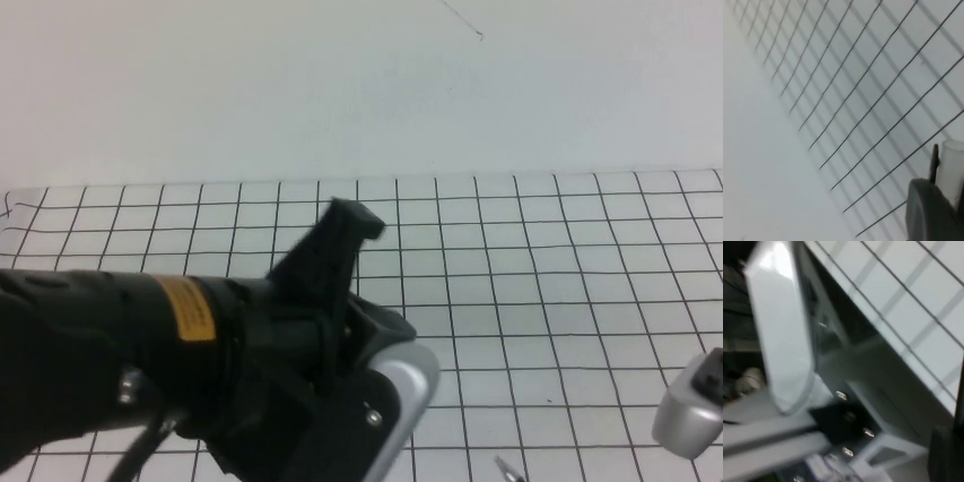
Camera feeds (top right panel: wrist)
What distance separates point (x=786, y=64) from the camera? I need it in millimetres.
About 652 mm.

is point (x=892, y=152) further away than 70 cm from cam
No

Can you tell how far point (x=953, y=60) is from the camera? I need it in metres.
0.386 m from the camera.

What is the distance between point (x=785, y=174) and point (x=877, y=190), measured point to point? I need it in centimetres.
Estimated: 16.7 cm.

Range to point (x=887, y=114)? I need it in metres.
About 0.478 m.

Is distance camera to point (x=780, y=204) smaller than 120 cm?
Yes

